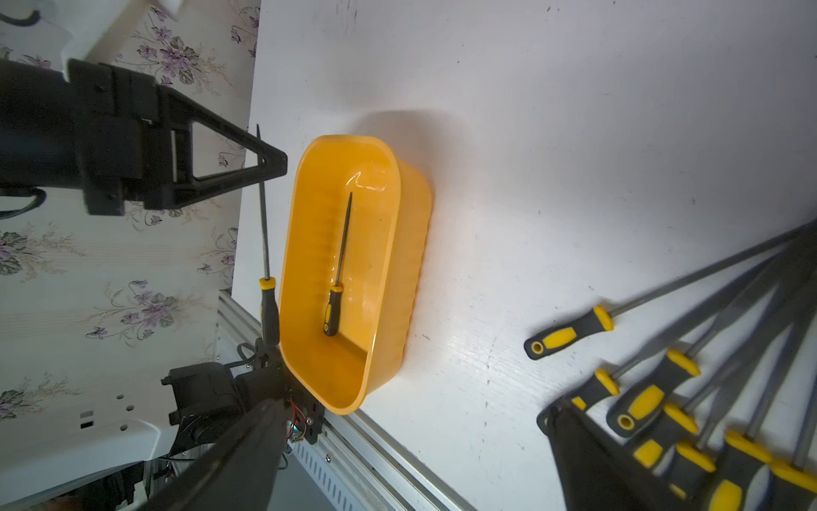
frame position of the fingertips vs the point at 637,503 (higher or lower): Higher.
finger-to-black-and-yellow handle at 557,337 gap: 6.0 inches.
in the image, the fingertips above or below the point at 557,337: Below.
